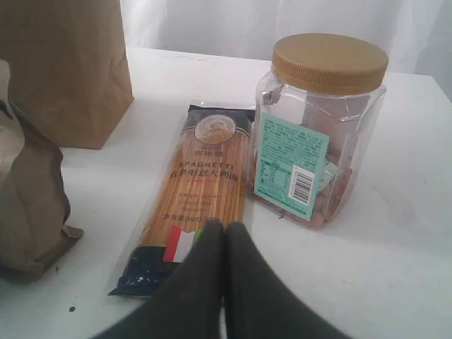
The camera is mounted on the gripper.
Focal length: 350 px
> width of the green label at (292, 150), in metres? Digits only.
0.064
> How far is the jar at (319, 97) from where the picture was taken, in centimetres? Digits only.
27.2
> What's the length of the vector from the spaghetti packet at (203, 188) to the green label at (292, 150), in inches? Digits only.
3.9
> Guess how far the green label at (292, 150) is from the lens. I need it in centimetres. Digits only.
30.9
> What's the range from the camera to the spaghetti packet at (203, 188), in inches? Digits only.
13.7
